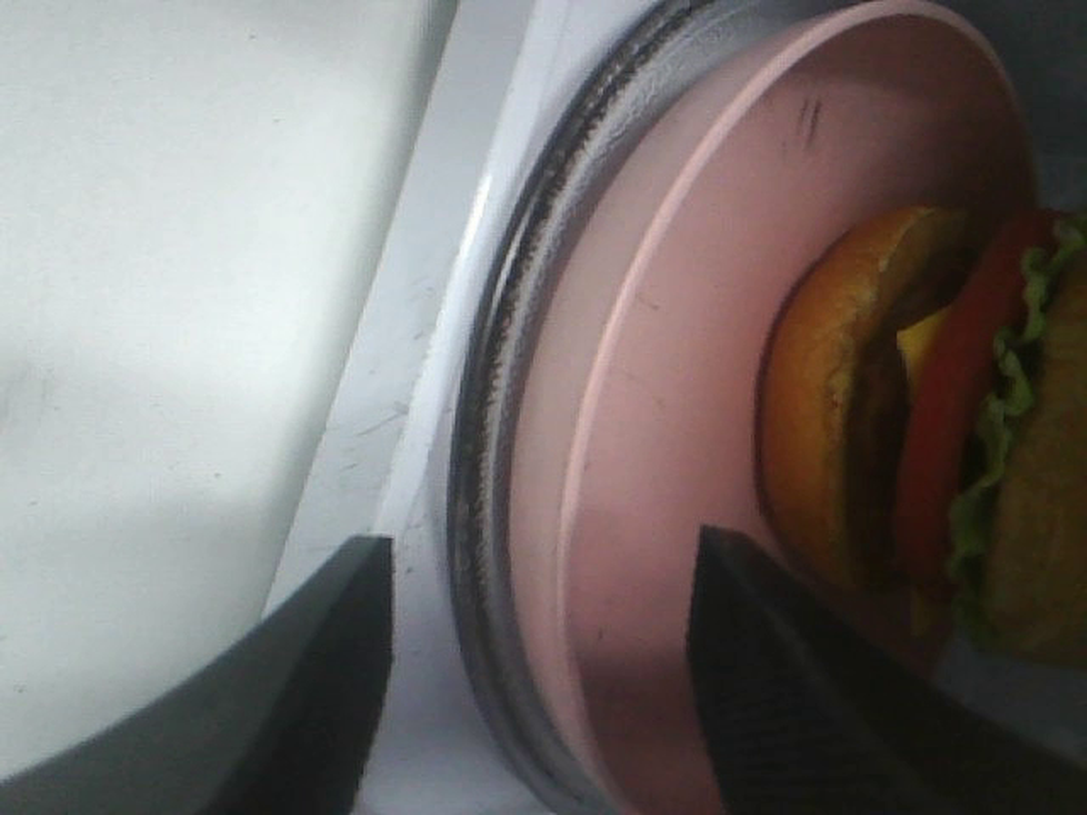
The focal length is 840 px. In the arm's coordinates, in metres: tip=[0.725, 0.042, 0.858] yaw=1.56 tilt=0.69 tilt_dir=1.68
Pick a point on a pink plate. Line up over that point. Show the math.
Pink plate: pixel (873, 109)
Where the gripper would land: (346, 469)
Error right in the picture ≈ 0.131 m
Error up in the picture ≈ 0.068 m
Picture right, in the arm's axes = (cos(yaw), sin(yaw)) = (cos(1.56), sin(1.56)) = (0.011, 1.000)
Picture up, in the arm's axes = (-sin(yaw), cos(yaw)) = (-1.000, 0.011)
Move = error right * picture right + error up * picture up = 0.131 * (0.011, 1.000) + 0.068 * (-1.000, 0.011) = (-0.067, 0.132) m
Goal = tip + move = (0.725, 0.042) + (-0.067, 0.132) = (0.658, 0.174) m
Distance to move = sqrt((-0.067)^2 + 0.132^2) = 0.148 m
Already lined up (within 0.02 m)? 0.148 >= 0.02, so no
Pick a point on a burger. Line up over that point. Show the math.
Burger: pixel (923, 398)
Where the gripper would land: (346, 469)
Error right in the picture ≈ 0.107 m
Error up in the picture ≈ 0.007 m
Picture right, in the arm's axes = (cos(yaw), sin(yaw)) = (cos(1.56), sin(1.56)) = (0.011, 1.000)
Picture up, in the arm's axes = (-sin(yaw), cos(yaw)) = (-1.000, 0.011)
Move = error right * picture right + error up * picture up = 0.107 * (0.011, 1.000) + 0.007 * (-1.000, 0.011) = (-0.006, 0.107) m
Goal = tip + move = (0.725, 0.042) + (-0.006, 0.107) = (0.719, 0.149) m
Distance to move = sqrt((-0.006)^2 + 0.107^2) = 0.107 m
Already lined up (within 0.02 m)? 0.107 >= 0.02, so no
